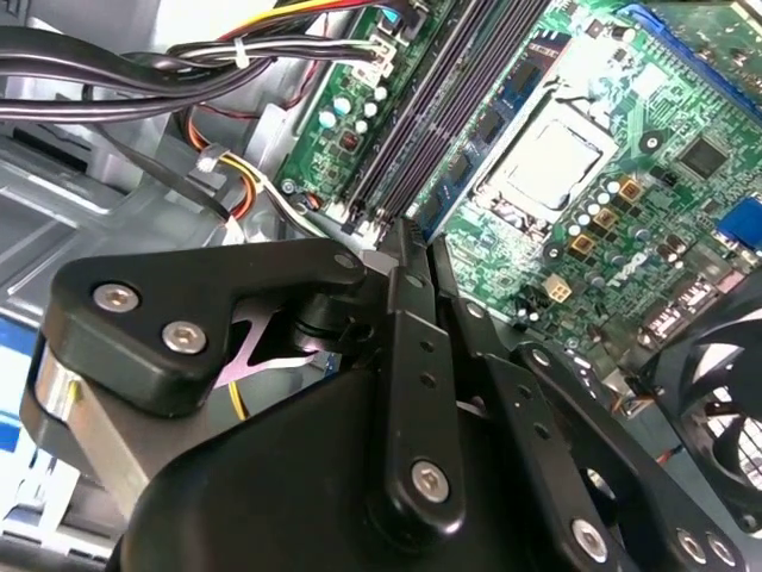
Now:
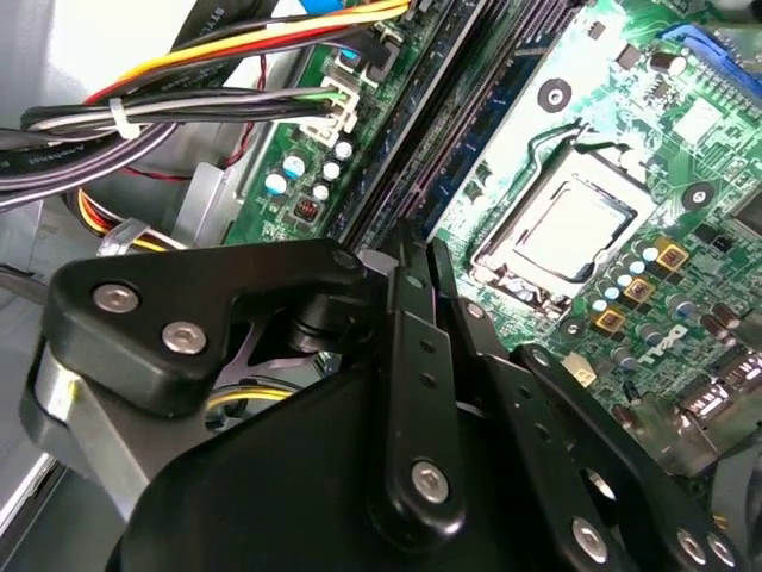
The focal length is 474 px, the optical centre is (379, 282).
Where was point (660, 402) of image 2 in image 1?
[626, 322]
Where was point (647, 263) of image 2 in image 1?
[611, 196]
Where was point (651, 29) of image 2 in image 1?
[612, 8]
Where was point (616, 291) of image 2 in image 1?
[587, 218]
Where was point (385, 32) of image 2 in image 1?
[415, 4]
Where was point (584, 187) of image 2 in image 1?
[562, 130]
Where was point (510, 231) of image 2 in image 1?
[504, 165]
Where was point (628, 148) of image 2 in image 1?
[595, 100]
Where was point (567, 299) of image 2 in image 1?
[549, 225]
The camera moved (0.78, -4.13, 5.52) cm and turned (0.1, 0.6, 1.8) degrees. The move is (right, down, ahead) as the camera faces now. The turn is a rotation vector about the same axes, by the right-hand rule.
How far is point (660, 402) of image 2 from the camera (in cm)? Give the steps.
Same point in image 1: (626, 322)
Lens distortion: small
With the camera's turn undone = (626, 322) rotated by (-0.1, -0.6, -1.8) degrees = (621, 315)
Shift in y = 315 − 402 = -87 px
Pixels from centre = 315 − 282 = 33 px
Depth = (focal length × move down − pixels from centre × move ahead) / shift = (474 × (-4.13) − 33 × 5.52) / (-87) = (-1957.62 − 182.16) / (-87) = -2139.78 / (-87) = 24.6 cm
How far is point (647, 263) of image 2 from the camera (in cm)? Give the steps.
Same point in image 1: (611, 196)
Lens distortion: small
With the camera's turn undone = (611, 196) rotated by (-0.1, -0.6, -1.8) degrees = (602, 190)
Shift in y = 190 − 263 = -73 px
Pixels from centre = 190 − 282 = -92 px
Depth = (focal length × move down − pixels from centre × move ahead) / shift = (474 × (-4.13) − (-92) × 5.52) / (-73) = (-1957.62 − (-507.84)) / (-73) = -1449.78 / (-73) = 19.9 cm
